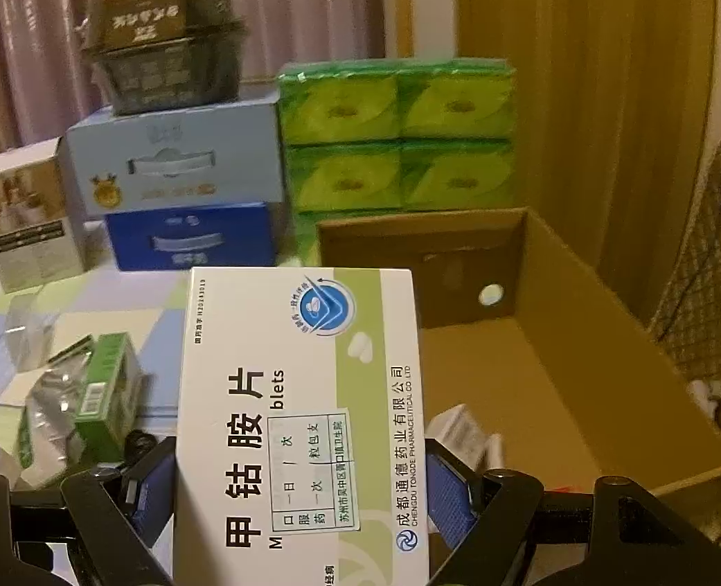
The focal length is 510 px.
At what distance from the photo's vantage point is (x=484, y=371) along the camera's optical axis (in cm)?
48.5

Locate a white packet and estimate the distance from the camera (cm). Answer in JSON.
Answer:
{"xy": [462, 434], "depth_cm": 36.4}

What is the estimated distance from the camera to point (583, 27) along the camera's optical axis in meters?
0.687

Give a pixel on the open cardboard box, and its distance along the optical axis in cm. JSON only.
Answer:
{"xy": [579, 385], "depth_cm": 41.3}

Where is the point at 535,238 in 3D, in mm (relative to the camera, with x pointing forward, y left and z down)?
(477, -168, -53)

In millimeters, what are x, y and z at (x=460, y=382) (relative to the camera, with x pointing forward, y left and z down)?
(476, -95, 82)

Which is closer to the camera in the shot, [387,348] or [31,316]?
[387,348]

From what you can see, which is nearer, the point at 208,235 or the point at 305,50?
the point at 208,235

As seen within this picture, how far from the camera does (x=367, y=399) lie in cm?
13.1

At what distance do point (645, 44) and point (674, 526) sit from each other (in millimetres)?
888

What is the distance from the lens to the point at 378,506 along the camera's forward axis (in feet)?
0.391

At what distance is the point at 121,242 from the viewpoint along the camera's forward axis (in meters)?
0.639

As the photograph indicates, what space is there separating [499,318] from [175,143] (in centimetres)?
42.1

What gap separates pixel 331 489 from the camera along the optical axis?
4.71 inches

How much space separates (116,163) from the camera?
58.0 cm

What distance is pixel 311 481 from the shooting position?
12.0 centimetres

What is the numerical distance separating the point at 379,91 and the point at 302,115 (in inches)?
3.49

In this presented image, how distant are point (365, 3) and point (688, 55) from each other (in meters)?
0.941
